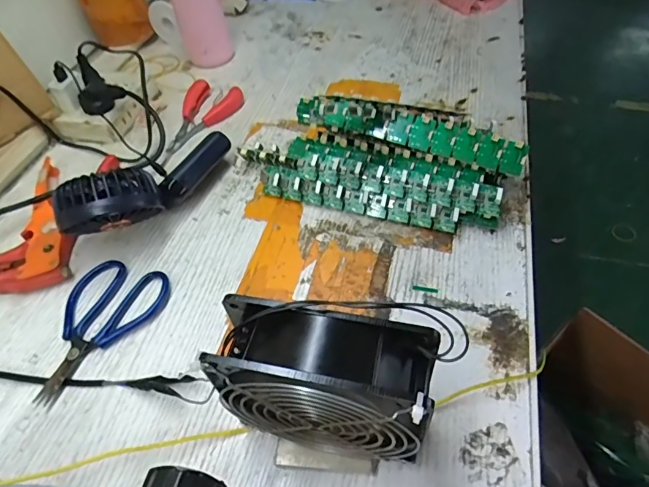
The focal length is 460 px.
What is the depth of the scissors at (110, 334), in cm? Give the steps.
Edges: (33, 400), (170, 284)
True size across the line of sight ~ 15.2 cm
Size in the image = sqrt((170 - 33)**2 + (400 - 284)**2) = 180 px
Distance = focal length * true size / size in the image = 460 * 15.2 / 180 = 38.8 cm
